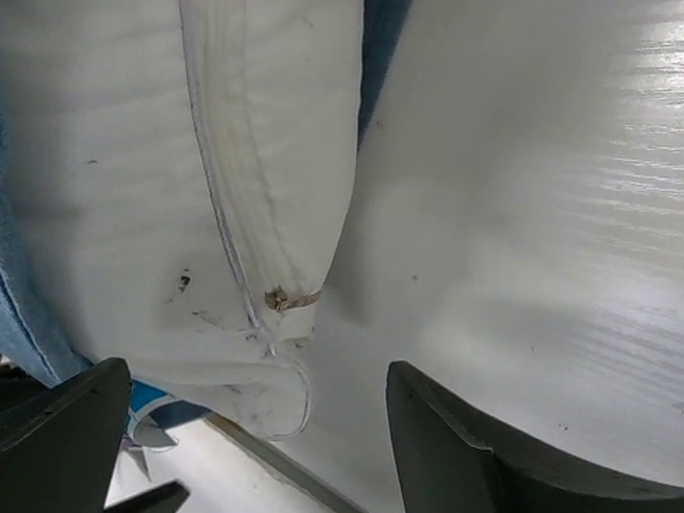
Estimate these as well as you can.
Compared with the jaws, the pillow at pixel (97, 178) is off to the left.
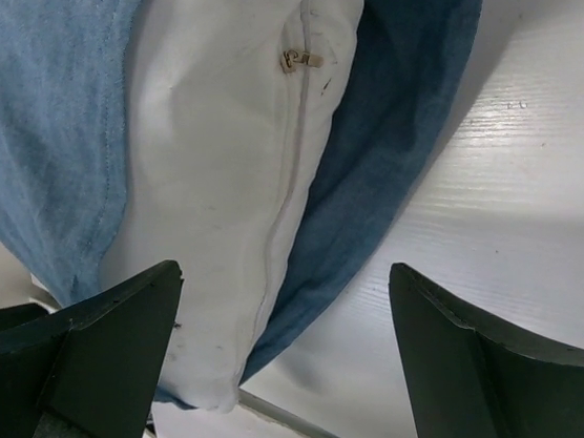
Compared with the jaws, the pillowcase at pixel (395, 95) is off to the right.
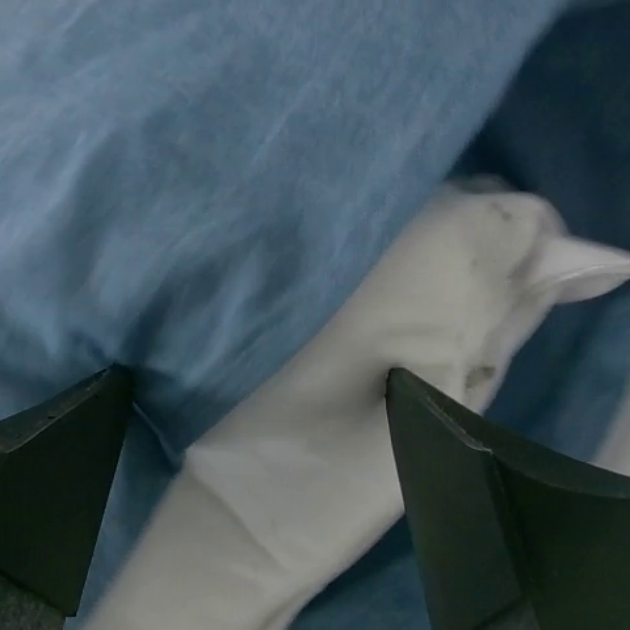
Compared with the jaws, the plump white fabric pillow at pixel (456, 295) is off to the right.
